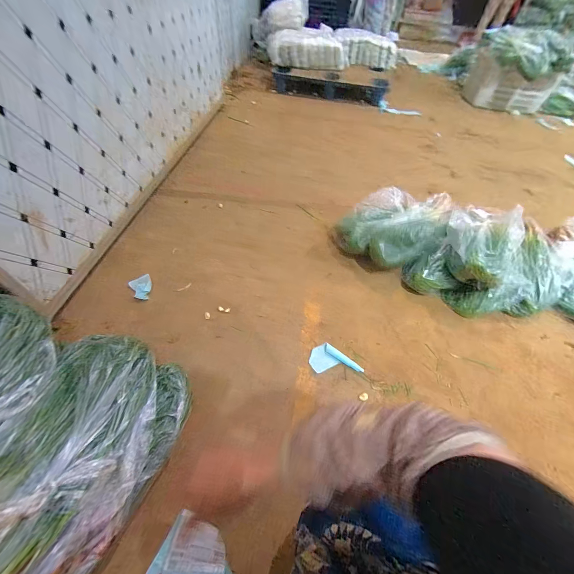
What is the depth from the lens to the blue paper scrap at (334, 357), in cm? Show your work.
Edges: (310, 367), (361, 366)
Real size parallel to the image plane ≈ 15.3 cm
Size in pixels = √((361 - 310)² + (367 - 366)²) = 51 px
Focal length ≈ 260 px
Depth = focal length × real size / size in pixels = 260 × 15.3 / 51 = 78.0 cm
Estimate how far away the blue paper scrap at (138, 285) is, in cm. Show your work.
Edges: (137, 277), (147, 299)
Real size parallel to the image plane ≈ 8.3 cm
Size in pixels = √((147 - 137)² + (299 - 277)²) = 24 px
Depth = focal length × real size / size in pixels = 260 × 8.3 / 24 = 89.9 cm
